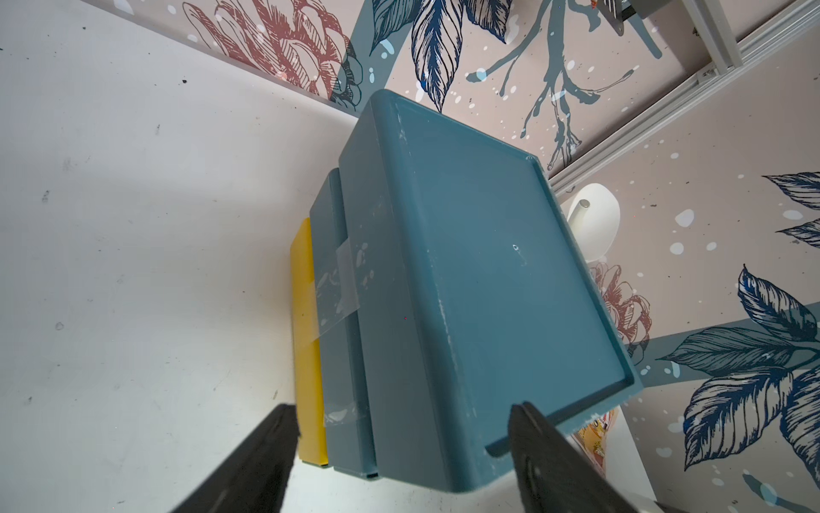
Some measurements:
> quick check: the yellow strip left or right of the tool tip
left
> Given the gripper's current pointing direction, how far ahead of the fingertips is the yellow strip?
14.3 centimeters
